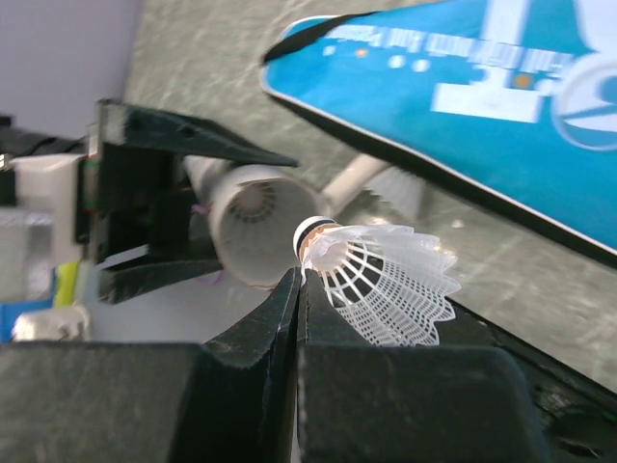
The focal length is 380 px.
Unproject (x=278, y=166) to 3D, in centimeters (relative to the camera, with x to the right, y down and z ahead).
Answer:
(-2.6, -4.4, 26.1)

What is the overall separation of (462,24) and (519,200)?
157 millimetres

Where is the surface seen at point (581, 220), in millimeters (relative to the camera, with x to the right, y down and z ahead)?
(205, -7, 288)

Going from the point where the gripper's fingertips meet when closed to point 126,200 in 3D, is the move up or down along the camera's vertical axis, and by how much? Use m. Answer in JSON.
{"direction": "up", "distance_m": 0.036}

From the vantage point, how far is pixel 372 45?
0.36 meters

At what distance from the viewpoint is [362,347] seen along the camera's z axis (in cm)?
3.3

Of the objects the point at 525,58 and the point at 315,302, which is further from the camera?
the point at 525,58

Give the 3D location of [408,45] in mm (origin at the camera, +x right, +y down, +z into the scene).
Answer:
(84, -168, 343)

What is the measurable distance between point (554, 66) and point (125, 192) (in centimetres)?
32.5

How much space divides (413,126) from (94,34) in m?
0.66

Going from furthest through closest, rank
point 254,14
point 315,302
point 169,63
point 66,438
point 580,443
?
1. point 169,63
2. point 254,14
3. point 580,443
4. point 315,302
5. point 66,438

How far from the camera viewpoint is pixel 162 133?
0.21 m

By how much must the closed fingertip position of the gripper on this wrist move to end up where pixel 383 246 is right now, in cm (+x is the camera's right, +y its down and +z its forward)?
(3.9, -1.0, 3.9)

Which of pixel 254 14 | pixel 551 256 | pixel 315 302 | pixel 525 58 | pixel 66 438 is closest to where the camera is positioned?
pixel 66 438

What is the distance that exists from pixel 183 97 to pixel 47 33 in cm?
26.2

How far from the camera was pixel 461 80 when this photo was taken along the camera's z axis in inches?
12.72

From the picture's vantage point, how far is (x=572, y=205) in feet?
0.95

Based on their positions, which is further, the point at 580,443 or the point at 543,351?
the point at 543,351

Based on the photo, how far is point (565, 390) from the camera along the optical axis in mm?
330

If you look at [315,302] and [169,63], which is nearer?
[315,302]

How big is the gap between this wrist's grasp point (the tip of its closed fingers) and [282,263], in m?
0.09

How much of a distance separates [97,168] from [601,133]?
34.3cm

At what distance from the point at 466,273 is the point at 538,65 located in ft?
0.64

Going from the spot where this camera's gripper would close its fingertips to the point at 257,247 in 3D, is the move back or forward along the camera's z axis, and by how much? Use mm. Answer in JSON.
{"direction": "forward", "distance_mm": 95}

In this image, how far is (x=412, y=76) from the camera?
343 millimetres

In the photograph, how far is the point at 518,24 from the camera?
300mm

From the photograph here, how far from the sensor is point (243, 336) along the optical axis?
0.08 m
